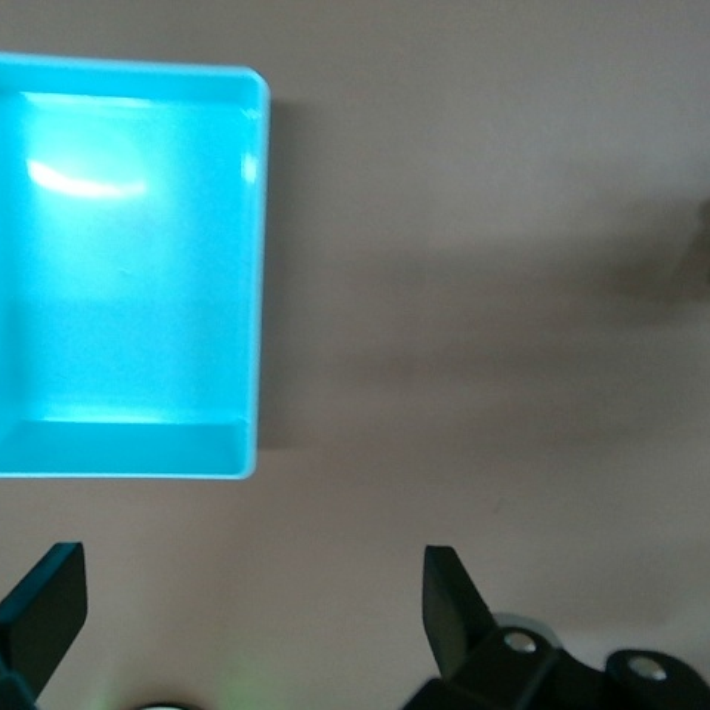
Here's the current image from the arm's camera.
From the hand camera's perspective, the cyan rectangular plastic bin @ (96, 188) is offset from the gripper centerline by 18.6 centimeters up.
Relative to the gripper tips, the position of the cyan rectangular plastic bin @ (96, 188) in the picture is higher.
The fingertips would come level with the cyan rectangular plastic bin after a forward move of 36.7 centimeters.
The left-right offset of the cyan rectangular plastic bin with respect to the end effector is 16.4 centimeters left.
